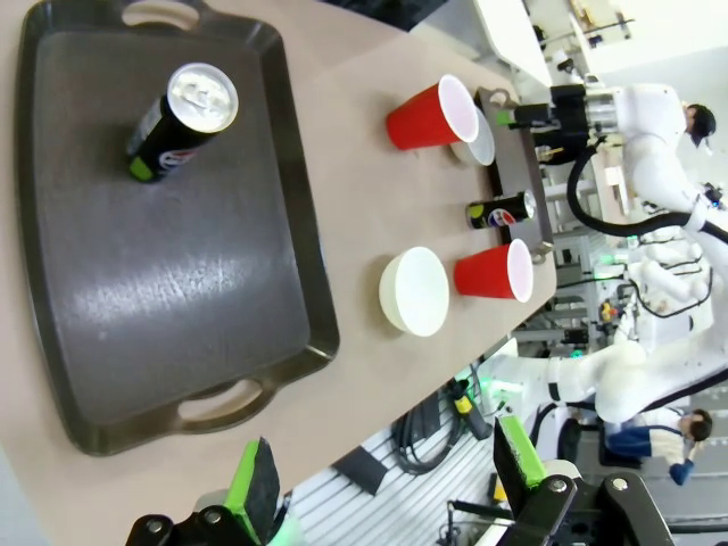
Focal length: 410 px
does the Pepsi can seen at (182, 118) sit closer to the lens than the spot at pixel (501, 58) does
Yes.
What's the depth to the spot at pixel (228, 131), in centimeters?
40.1 cm.
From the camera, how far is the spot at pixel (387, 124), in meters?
0.593 m.
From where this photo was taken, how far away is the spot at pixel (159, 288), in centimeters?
33.9 cm.
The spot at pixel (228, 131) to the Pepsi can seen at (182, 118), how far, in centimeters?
18.2 cm.
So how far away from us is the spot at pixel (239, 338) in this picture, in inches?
15.7 in.
